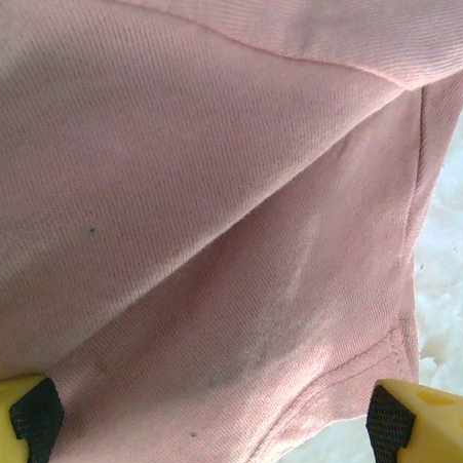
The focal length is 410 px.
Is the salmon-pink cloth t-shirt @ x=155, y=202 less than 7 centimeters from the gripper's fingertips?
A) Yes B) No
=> A
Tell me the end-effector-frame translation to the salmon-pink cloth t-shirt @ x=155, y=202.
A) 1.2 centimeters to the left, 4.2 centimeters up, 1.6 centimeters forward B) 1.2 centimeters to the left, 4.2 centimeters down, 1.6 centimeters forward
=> A
